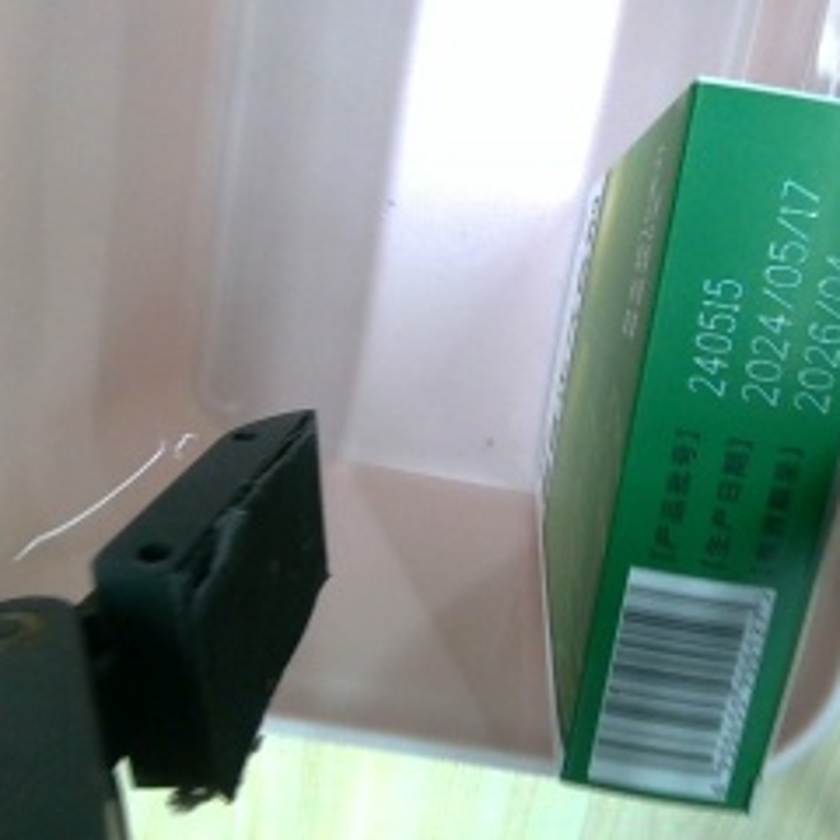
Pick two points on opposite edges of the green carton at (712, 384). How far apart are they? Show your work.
True size ≈ 9.8 cm
Opposite edges: (618, 789), (780, 94)
Size in pixels = √((780 − 618)² + (789 − 94)²) = 714 px
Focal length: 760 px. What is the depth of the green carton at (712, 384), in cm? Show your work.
Depth = focal length × true size / size in pixels = 760 × 9.8 / 714 = 10.4 cm
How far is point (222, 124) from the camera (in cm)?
21.8
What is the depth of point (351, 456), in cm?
24.2
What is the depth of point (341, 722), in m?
0.126
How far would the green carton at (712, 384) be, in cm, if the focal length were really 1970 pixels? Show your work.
Depth = focal length × true size / size in pixels = 1970 × 9.8 / 714 = 27.0 cm
